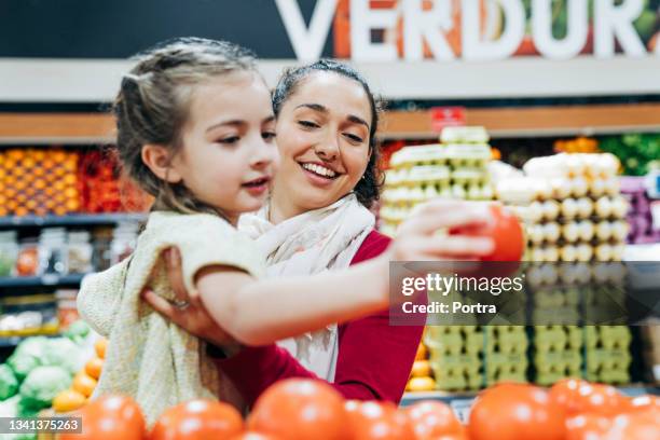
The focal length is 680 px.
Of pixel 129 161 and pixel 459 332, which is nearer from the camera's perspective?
pixel 129 161

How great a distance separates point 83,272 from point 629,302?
4438 millimetres

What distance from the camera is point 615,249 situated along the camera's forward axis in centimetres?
397

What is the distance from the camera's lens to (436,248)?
0.78 m

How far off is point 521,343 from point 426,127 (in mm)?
2477

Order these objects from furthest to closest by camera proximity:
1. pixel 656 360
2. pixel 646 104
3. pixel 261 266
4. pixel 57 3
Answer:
pixel 646 104 → pixel 57 3 → pixel 656 360 → pixel 261 266

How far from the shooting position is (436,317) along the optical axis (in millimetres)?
1399

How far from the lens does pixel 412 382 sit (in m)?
3.90

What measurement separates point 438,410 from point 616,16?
211 inches

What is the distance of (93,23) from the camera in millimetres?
5293

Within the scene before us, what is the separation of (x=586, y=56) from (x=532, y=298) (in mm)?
2840

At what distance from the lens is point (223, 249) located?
3.10 ft

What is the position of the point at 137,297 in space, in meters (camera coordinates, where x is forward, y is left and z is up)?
(1.09, 0.31, -0.12)

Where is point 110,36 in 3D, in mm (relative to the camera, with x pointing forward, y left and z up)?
(5301, 1719, 1440)

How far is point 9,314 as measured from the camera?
5.80 meters

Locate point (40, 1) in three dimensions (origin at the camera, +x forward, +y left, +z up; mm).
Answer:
(5262, 2252, 1698)

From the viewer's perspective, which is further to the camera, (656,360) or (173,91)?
(656,360)

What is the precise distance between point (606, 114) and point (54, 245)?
16.3 ft

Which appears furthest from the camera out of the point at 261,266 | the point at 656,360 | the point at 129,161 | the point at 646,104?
the point at 646,104

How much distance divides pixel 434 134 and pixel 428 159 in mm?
1926

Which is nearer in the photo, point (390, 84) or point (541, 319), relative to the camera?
point (541, 319)

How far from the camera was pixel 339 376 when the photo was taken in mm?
1388

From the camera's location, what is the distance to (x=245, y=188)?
3.54 feet
